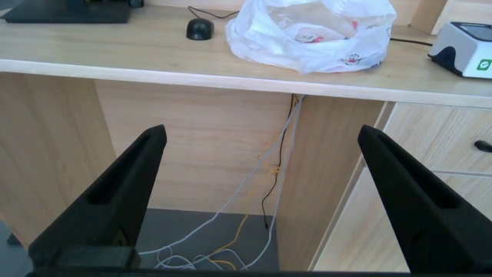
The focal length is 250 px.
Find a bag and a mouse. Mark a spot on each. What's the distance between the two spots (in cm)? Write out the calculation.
Bag: at (308, 35), depth ≈ 50.0 cm
Mouse: at (201, 25), depth ≈ 49.9 cm
Difference across the image ≈ 21.6 cm
Depth difference = 50.0 − 49.9 = 0.1 cm
Straight-line distance = √(difference across the image² + depth difference²) = √(21.6² + 0.1²) = 21.6 cm
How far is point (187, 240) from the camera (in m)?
1.172
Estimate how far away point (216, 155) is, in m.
1.067
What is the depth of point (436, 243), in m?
0.077
